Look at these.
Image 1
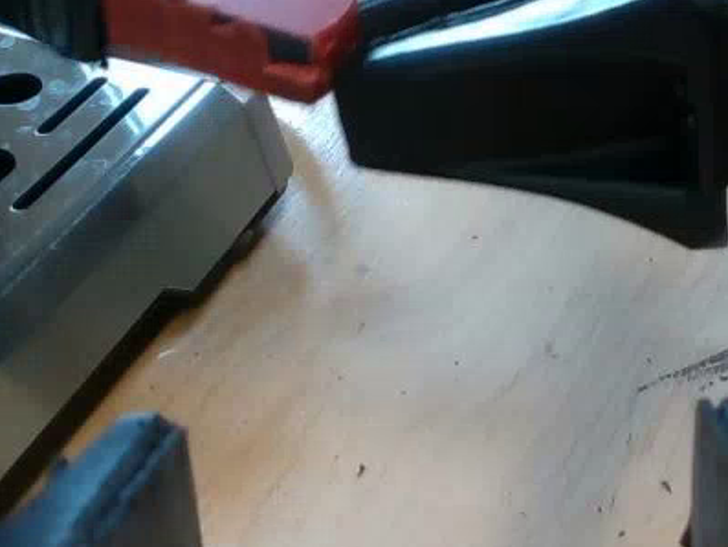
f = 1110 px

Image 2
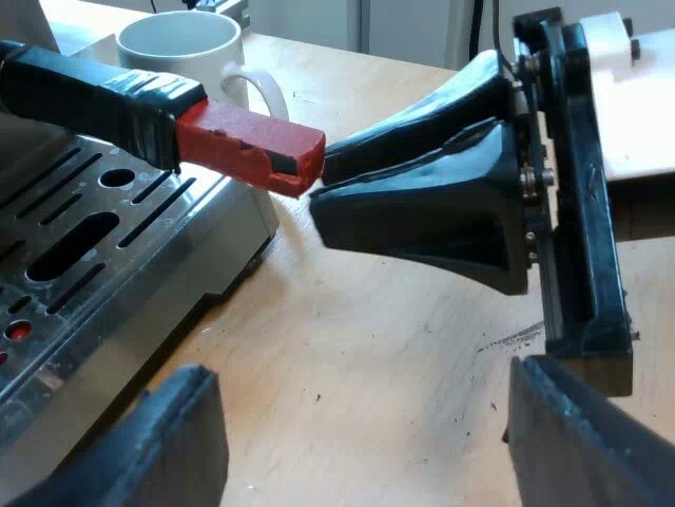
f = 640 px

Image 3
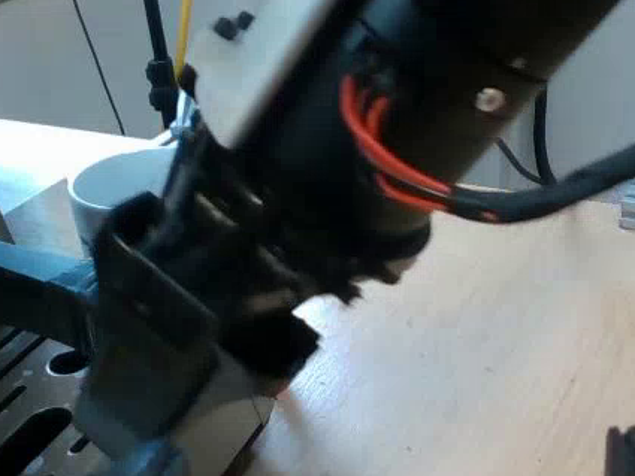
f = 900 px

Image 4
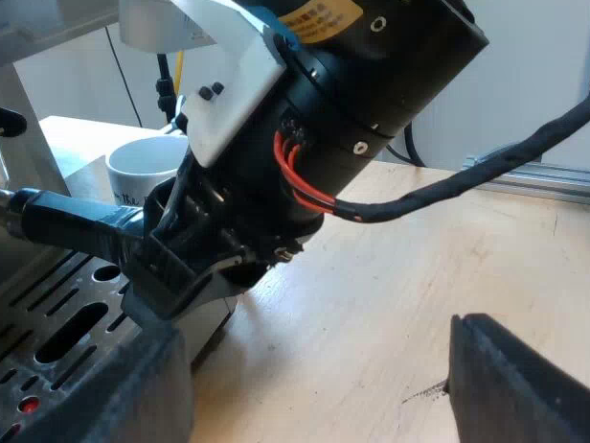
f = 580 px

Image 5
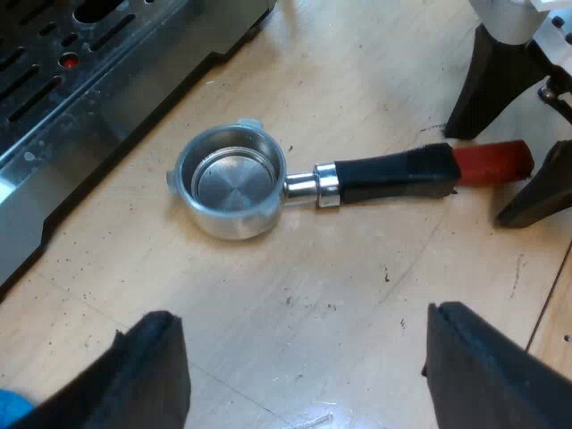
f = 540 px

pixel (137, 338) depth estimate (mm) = 101
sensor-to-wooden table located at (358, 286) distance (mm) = 304
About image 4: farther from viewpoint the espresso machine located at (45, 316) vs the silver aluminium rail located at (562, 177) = silver aluminium rail
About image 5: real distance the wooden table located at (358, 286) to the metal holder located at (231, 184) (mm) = 93
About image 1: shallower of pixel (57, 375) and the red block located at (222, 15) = red block located at (222, 15)
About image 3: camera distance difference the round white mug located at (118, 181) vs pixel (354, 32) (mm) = 334
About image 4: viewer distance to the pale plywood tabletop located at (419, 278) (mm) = 476
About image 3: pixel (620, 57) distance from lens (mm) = 1139
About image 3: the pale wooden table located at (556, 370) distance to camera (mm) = 467
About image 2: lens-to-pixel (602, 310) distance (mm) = 149
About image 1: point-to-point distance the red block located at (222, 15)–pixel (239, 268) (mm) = 186
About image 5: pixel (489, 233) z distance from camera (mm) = 326
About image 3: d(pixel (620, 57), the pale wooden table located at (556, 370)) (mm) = 777
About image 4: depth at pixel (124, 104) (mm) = 1557
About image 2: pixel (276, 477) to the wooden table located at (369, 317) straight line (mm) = 108
